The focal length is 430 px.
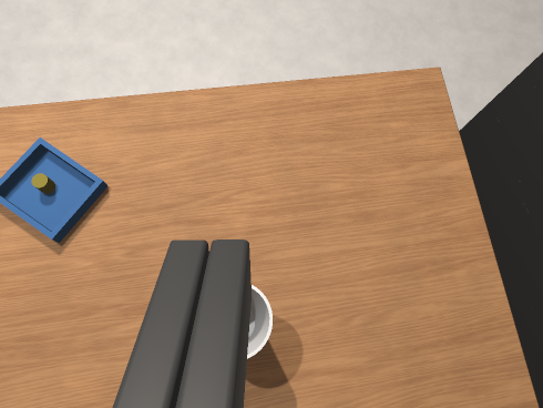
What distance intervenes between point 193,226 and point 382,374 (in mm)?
285

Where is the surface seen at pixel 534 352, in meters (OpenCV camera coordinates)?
(0.466, 0.262, 0.750)

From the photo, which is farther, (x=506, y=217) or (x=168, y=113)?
(x=506, y=217)

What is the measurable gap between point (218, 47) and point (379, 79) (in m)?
0.88

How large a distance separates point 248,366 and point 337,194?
23.5 centimetres

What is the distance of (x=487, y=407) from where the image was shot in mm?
495

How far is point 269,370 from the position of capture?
493 mm

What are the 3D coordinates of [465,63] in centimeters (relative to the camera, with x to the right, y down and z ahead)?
(63.8, -46.0, 140.9)

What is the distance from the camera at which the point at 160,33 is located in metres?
1.37

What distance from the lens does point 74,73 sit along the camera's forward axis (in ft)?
4.29

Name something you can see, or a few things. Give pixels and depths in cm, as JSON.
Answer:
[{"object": "cap", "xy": [43, 183], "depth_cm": 51.3}, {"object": "tray", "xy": [53, 205], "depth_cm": 52.9}]

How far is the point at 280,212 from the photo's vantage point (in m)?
0.55

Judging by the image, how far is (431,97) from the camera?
0.61 meters

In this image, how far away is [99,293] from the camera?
506 millimetres

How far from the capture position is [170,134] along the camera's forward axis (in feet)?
1.86

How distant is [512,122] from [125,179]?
63.5 centimetres
